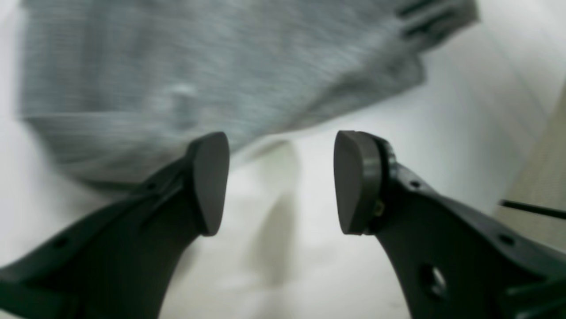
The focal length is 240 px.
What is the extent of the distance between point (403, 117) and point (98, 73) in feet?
0.72

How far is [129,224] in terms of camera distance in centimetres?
6.2

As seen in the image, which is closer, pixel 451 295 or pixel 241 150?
pixel 451 295

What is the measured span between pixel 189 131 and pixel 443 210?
0.15 m

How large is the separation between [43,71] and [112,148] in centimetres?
7.4

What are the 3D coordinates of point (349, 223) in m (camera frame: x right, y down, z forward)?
(0.023, 0.023, 0.089)

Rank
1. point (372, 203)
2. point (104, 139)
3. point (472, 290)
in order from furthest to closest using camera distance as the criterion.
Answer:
point (104, 139)
point (372, 203)
point (472, 290)

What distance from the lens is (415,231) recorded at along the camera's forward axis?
0.238 feet

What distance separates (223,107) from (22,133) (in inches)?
5.78

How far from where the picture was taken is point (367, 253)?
17.7 cm

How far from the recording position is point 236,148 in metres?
0.17

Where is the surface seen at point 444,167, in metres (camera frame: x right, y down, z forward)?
(0.120, 0.004, 0.183)

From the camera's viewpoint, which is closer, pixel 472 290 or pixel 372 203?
pixel 472 290

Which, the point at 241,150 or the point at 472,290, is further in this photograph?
the point at 241,150

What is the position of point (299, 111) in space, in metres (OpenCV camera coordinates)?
(0.008, -0.036, 0.170)

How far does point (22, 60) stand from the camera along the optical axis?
16.4cm

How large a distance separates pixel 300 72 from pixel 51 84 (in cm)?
17.3

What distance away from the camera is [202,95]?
16.4 cm

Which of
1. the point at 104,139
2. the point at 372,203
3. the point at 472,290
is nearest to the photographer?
the point at 472,290

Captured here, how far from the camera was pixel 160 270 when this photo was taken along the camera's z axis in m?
0.07

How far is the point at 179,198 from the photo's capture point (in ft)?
0.26

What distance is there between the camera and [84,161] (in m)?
0.16
